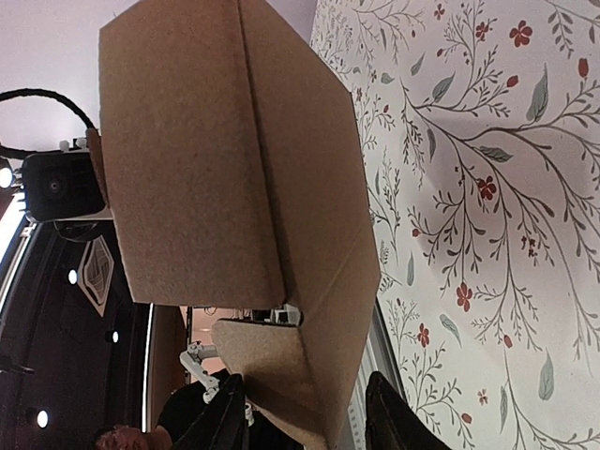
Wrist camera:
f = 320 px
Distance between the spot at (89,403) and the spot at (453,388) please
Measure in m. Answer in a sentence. As the crow flies, the spot at (89,403) to the spot at (453,388) is 4.313 metres.
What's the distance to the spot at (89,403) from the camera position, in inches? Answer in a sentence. The z-distance from the camera to the spot at (89,403) is 112.6 inches.
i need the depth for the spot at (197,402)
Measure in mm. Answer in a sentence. In this image, the depth of the spot at (197,402) is roughly 971 millimetres.
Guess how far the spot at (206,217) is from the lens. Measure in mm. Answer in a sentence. The distance from the camera to the spot at (206,217) is 74 millimetres.
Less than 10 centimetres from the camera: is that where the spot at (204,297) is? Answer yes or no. Yes
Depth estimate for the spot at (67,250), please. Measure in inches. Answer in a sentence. The spot at (67,250) has a depth from the camera of 122.0 inches.
